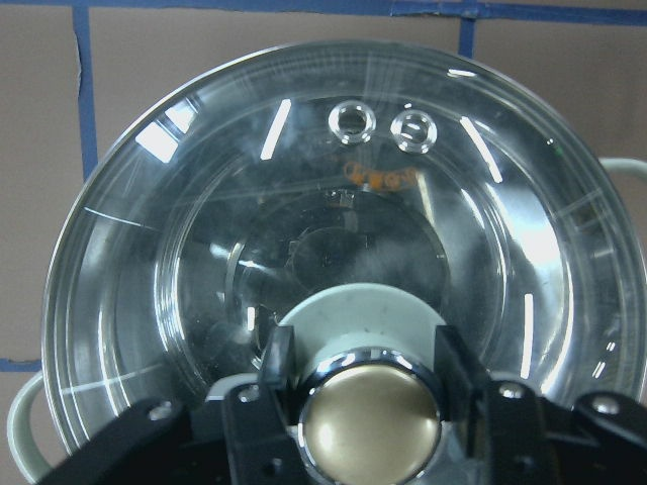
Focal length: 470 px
camera to the point at column 548, row 355 distance pls
Give it in inches. Number only.
7.9

For this photo, is the point at column 613, row 44 or the point at column 275, row 155 closer to the camera?
point at column 275, row 155

Estimate, in the real 3D scene, the distance from the point at column 275, row 155 to the point at column 548, row 355. Give it in inches. Number only.
5.7

So how far away from us is the point at column 30, row 172 in this picture? Give it in inches. Number only.
11.5

What distance is the point at column 504, row 88 from the camera at? Give it in inches. Number only.
6.9

